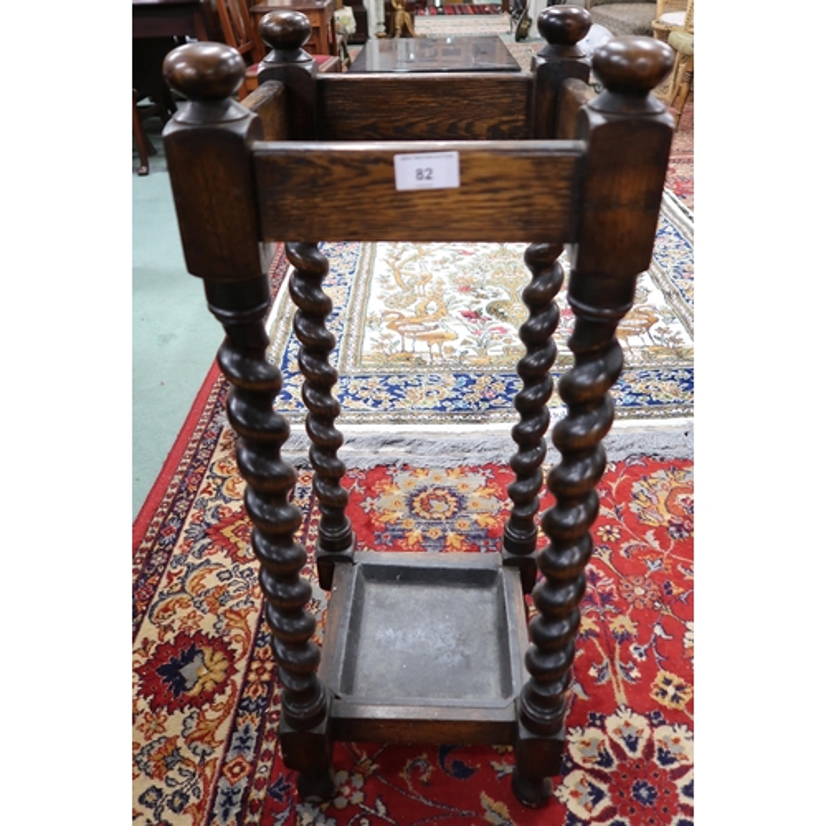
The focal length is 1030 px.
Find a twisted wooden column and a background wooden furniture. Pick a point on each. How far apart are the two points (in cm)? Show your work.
Twisted wooden column: pixel (593, 372), depth ≈ 90.5 cm
Background wooden furniture: pixel (435, 55), depth ≈ 296.9 cm
Difference across the image ≈ 100.3 cm
Depth difference = 296.9 − 90.5 = 206.4 cm
Distance = √(difference across the image² + depth difference²) = √(100.3² + 206.4²) = 229.5 cm
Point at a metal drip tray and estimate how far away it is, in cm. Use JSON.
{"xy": [425, 646], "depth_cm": 118.8}
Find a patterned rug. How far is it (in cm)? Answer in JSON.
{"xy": [471, 332], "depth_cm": 185.2}
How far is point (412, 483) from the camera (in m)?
1.50
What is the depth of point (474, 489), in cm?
149.1
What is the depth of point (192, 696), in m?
1.21
